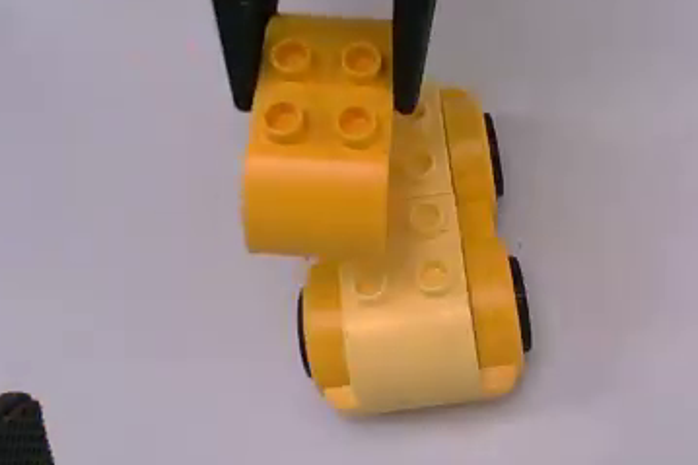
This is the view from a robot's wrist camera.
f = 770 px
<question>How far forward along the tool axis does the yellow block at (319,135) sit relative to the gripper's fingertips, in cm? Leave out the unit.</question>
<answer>8.1</answer>
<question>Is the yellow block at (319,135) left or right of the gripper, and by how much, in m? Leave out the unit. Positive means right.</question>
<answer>-0.020</answer>
